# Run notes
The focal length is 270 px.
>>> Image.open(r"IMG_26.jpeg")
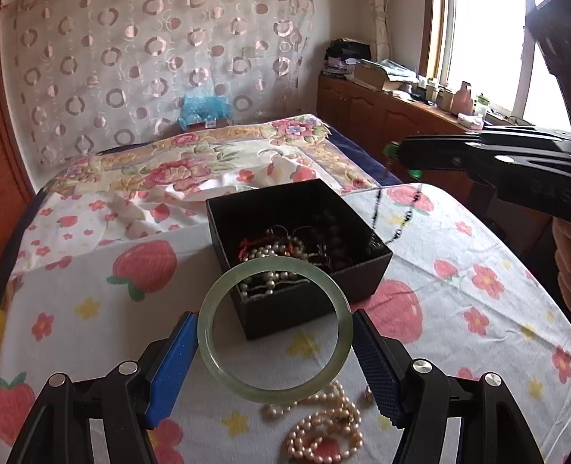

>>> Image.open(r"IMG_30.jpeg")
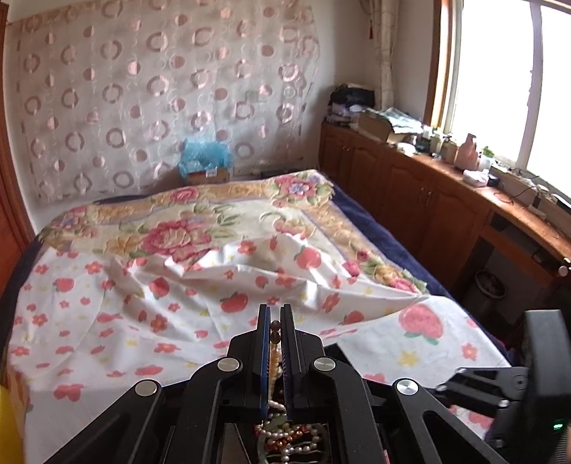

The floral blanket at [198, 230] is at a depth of 1.008 meters.
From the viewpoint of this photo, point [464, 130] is 1.493 meters away.
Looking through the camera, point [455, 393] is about 0.154 meters away.
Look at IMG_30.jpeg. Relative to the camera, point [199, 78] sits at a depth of 1.549 meters.
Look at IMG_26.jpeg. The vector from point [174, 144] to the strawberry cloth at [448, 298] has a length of 1.264 meters.
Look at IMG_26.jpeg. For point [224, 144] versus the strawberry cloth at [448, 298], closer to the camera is the strawberry cloth at [448, 298].
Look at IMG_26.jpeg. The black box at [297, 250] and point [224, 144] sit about 1.061 meters from each other.
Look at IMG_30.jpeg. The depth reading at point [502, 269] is 1.265 meters.
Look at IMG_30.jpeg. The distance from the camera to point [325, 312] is 0.577 meters.
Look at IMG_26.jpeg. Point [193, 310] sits 0.218 meters from the camera.
